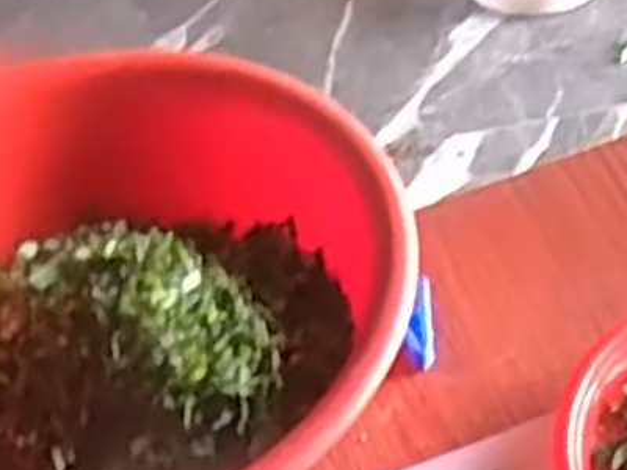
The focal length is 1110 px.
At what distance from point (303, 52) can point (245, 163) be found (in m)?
1.01

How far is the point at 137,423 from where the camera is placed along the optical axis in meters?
0.54

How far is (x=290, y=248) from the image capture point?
2.156 feet

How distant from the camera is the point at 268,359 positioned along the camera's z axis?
541mm

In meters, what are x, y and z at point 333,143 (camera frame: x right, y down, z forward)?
(0.011, -0.049, 0.614)

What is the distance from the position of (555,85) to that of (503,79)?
0.07 m

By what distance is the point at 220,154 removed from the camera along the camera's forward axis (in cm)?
67.8

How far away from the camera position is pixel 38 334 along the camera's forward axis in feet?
1.88

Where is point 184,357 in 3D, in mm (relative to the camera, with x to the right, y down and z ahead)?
(-61, 59, 538)

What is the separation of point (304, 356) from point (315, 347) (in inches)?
0.58

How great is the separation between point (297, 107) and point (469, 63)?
974 mm

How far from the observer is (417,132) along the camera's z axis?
4.864 ft

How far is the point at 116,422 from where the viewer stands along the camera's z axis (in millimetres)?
544

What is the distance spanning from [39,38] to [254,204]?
1.10m

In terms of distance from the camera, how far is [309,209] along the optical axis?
0.65m

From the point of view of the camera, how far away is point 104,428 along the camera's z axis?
546 millimetres

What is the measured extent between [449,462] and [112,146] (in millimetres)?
281

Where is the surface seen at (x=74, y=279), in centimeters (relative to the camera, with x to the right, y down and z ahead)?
(-11.9, 2.3, 57.8)
